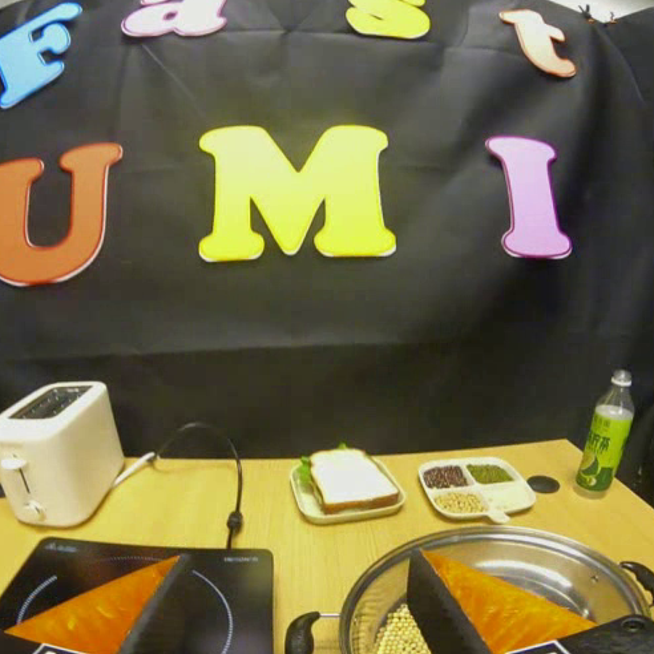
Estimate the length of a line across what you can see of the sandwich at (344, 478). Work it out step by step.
Physical span ≈ 10.3 cm
Edges: (310, 484), (386, 473)
Span in the image = √((386 − 310)² + (484 − 473)²) = 77 px
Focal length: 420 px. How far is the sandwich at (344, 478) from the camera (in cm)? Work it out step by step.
Depth = focal length × physical span / span in the image = 420 × 10.3 / 77 = 56.2 cm
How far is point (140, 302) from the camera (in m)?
0.67
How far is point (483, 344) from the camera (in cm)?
74.1
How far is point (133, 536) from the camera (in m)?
0.46
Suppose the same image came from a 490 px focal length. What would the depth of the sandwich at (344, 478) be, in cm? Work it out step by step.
Depth = focal length × physical span / span in the image = 490 × 10.3 / 77 = 65.5 cm
